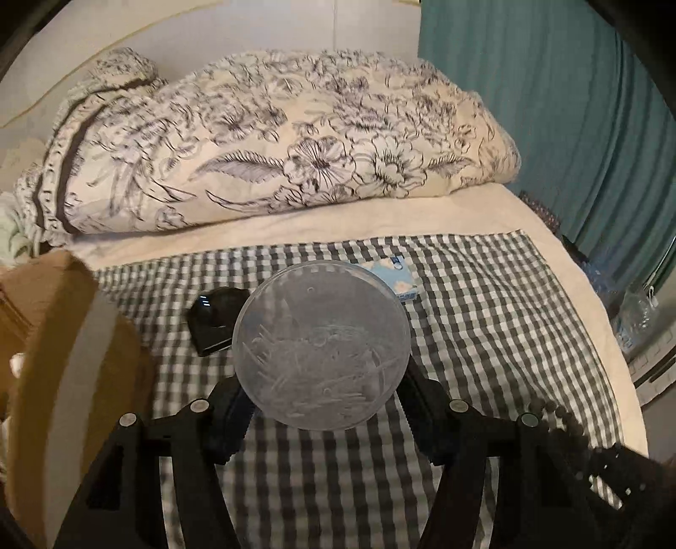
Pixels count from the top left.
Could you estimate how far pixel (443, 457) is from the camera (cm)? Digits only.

6.0

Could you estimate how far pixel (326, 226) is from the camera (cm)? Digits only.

36.3

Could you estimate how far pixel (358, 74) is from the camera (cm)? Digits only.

43.6

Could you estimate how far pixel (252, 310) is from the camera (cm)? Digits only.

8.7

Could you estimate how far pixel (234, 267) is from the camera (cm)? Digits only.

30.9

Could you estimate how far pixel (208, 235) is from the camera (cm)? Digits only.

35.8

